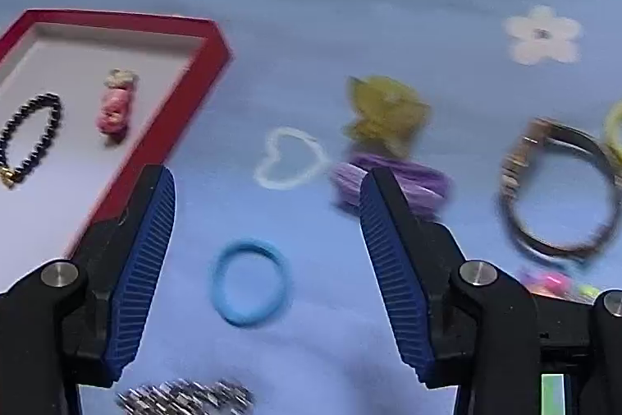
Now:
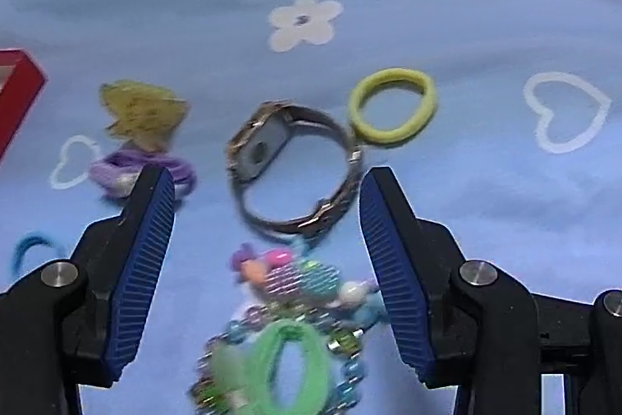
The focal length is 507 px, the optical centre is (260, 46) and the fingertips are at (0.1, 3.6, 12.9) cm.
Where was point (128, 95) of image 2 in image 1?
[390, 95]
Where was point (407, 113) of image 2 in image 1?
out of view
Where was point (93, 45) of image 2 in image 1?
[296, 27]
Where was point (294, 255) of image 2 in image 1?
[571, 280]
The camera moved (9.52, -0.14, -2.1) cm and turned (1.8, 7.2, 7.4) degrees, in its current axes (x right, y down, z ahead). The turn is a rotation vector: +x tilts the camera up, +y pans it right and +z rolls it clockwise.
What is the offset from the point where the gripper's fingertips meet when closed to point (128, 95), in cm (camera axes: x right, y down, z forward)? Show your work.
Match in image 1: (390, 95)
Lens distortion: small
Without the rotation = (390, 95) rotated by (-1.8, -7.2, -7.4) degrees = (330, 97)
Parallax in x = 330 - 128 = 202 px
Pixels from centre = 330 - 260 = 70 px
Depth = (focal length * move right - pixels from centre * move ahead) / parallax = (507 * 9.52 - 70 * (-2.1)) / 202 = (4826.64 - (-147)) / 202 = 4973.64 / 202 = 24.6 cm
Right of the camera: about -6.6 cm
Down from the camera: about 2.5 cm
From the fingertips = (right, down, depth) - fingertips = (-6.6, 2.5, 24.6) - (0.1, 3.6, 12.9) = (-6.7, -1.1, 11.7) cm
Between the fingers? no
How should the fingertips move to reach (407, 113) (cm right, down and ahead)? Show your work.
Match in image 1: out of view, so can't triangulate
Depth: about 21.3 cm
Right of the camera: about 6.4 cm
Down from the camera: about 2.9 cm
From the fingertips = (right, down, depth) - fingertips = (6.4, 2.9, 21.3) - (0.1, 3.6, 12.9) = (6.3, -0.7, 8.4) cm
Between the fingers? no
